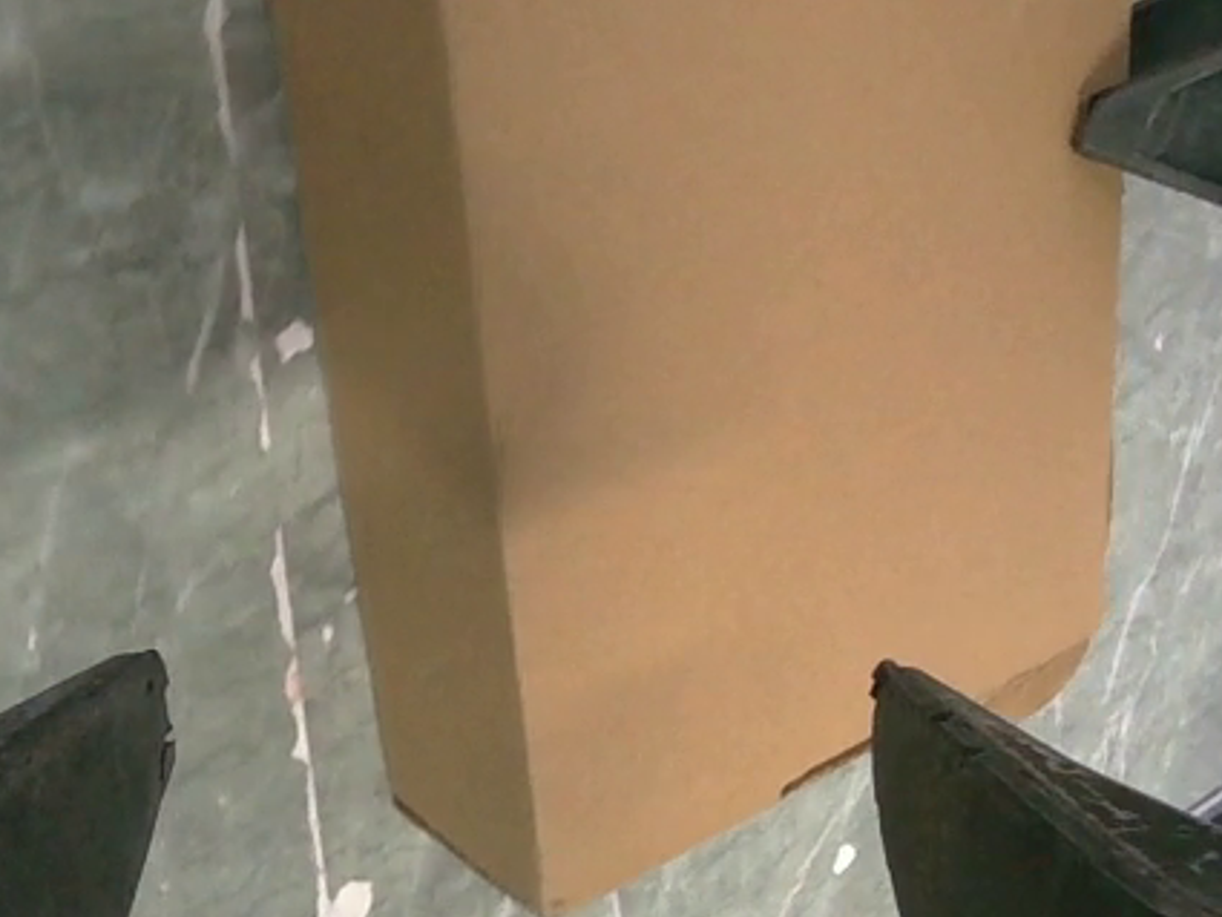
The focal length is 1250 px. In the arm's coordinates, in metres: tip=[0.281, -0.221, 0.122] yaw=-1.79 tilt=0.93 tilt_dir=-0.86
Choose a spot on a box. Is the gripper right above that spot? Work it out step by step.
Box: at (708, 214)
Spot straight below the gripper: (170, 544)
Offset right in the image ≈ 0.072 m
Offset up in the image ≈ 0.060 m
Image right, in the arm's axes = (cos(yaw), sin(yaw)) = (cos(-1.79), sin(-1.79)) = (-0.217, -0.976)
Image up, in the arm's axes = (-sin(yaw), cos(yaw)) = (0.976, -0.217)
Move = offset right × image right + offset up × image up = 0.072 × (-0.217, -0.976) + 0.060 × (0.976, -0.217) = (0.043, -0.083) m
Target = tip + move = (0.281, -0.221) + (0.043, -0.083) = (0.324, -0.304) m
Distance to move = √(0.043² + (-0.083)²) = 0.093 m
Lined up (within 0.02 m)? 0.093 ≥ 0.02, so no
